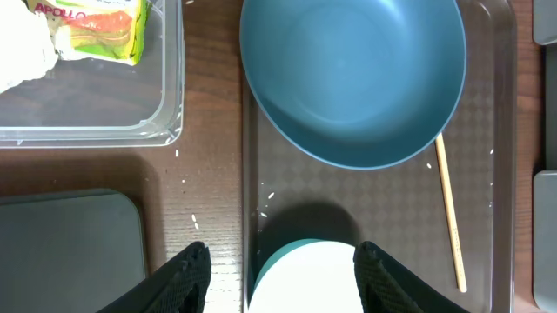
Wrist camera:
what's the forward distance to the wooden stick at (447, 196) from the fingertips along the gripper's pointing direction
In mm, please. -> 183 millimetres
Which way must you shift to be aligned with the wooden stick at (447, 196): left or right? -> right
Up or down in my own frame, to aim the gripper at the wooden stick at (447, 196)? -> down
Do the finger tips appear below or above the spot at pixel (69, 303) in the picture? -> above
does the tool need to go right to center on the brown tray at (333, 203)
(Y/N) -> Y
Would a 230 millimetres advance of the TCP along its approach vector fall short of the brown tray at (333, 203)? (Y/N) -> N
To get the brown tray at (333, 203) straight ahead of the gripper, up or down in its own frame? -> down
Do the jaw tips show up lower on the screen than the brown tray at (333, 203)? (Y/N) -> Y
